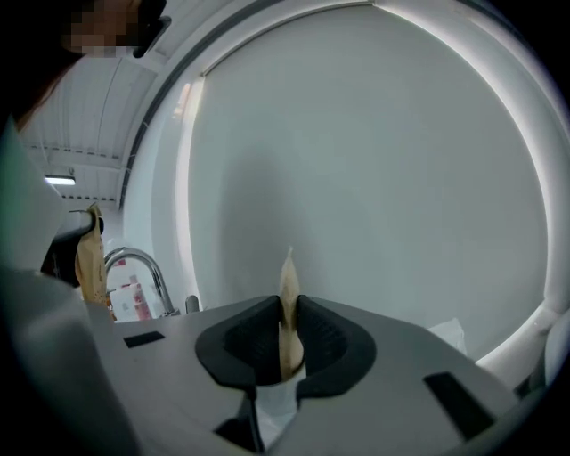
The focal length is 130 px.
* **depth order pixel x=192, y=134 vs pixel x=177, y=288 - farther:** Pixel x=192, y=134.
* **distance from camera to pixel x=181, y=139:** 57.0 cm.
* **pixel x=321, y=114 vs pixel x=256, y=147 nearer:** Pixel x=321, y=114.
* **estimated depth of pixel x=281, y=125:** 37.2 cm.
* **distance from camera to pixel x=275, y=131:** 38.0 cm.
